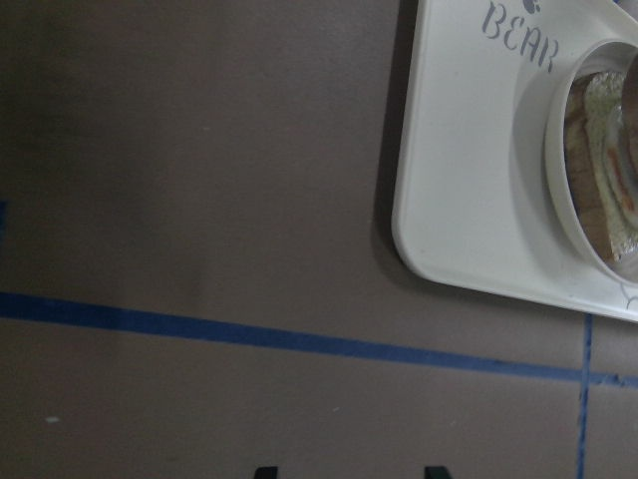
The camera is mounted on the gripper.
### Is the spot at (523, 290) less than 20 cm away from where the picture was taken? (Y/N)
N

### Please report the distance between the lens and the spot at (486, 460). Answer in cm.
Somewhere near 30.9 cm.

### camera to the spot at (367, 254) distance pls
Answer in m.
I'd say 0.269 m.

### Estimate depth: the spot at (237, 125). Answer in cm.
Approximately 23.4 cm.

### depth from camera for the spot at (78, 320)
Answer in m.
The camera is 0.196 m from the spot at (78, 320).

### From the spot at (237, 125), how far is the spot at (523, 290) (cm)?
They're about 23.0 cm apart.

